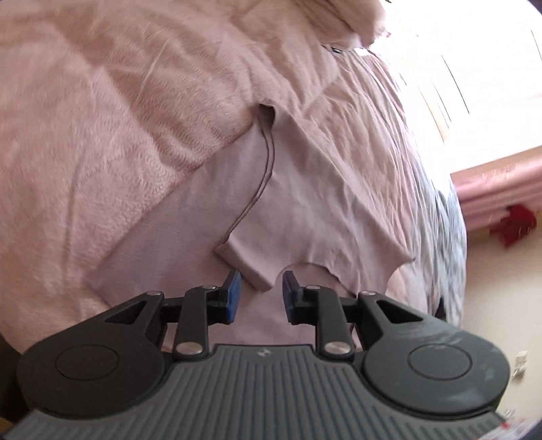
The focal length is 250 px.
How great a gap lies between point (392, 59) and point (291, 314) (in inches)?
51.55

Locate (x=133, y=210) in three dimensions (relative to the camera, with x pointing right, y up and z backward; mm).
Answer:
(-90, 5, -158)

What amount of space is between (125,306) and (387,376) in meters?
0.088

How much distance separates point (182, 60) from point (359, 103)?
413 mm

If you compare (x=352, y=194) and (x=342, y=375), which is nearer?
(x=342, y=375)

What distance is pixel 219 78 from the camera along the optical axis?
0.241 metres

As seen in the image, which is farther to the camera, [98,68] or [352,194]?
[352,194]

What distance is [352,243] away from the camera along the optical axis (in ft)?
1.046

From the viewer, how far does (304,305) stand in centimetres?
9.8

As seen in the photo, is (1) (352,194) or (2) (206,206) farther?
(1) (352,194)

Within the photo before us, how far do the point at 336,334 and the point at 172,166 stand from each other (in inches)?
7.05

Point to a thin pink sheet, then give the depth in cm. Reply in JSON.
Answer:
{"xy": [322, 210], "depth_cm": 29.5}

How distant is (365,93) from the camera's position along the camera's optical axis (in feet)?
1.879

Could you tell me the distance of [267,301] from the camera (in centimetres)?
21.7

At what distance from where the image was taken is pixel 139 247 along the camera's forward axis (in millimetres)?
156

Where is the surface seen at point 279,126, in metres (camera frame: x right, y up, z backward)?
(0.018, 0.107, -0.284)

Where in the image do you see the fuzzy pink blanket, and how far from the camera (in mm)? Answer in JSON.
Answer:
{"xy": [101, 135], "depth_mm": 150}

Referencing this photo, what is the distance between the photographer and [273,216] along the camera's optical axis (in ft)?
0.800

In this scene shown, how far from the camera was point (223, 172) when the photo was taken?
0.728 feet
